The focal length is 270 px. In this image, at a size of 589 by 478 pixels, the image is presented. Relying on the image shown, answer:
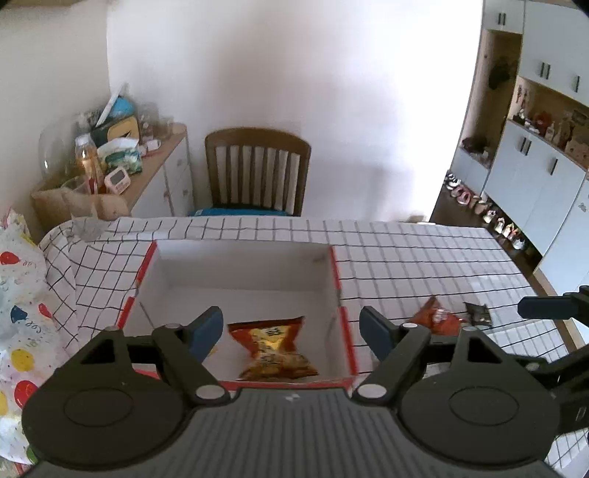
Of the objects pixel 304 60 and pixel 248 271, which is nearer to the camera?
pixel 248 271

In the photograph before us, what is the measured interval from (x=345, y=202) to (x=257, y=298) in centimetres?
98.0

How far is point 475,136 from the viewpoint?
2.413 metres

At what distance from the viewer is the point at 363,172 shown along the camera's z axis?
122.4 cm

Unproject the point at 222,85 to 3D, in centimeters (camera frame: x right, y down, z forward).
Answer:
(-27.0, -62.4, 92.6)

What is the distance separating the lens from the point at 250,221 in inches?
23.64

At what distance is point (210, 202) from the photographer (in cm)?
126.0

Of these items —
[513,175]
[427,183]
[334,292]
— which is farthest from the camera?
[513,175]

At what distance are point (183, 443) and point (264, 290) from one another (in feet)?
1.371

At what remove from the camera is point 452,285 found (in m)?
0.491

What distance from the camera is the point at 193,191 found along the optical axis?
1220 mm

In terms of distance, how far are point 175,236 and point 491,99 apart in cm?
329.5

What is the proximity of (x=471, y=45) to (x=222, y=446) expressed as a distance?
1.452 metres

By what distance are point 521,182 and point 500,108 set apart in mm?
1003

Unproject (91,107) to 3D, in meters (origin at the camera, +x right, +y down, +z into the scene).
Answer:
(-0.757, -0.522, 0.736)

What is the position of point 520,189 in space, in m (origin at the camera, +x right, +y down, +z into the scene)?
(1.943, -0.469, 1.699)

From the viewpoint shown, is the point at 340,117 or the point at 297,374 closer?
the point at 297,374

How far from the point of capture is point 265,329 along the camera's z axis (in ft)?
1.109

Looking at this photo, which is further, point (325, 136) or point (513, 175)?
point (513, 175)

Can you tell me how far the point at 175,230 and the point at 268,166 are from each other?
0.660 meters

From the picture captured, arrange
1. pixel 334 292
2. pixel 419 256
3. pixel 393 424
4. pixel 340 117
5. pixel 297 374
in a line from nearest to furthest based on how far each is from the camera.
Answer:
pixel 393 424 < pixel 297 374 < pixel 334 292 < pixel 419 256 < pixel 340 117

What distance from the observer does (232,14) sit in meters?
0.734

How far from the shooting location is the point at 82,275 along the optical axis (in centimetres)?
43.6
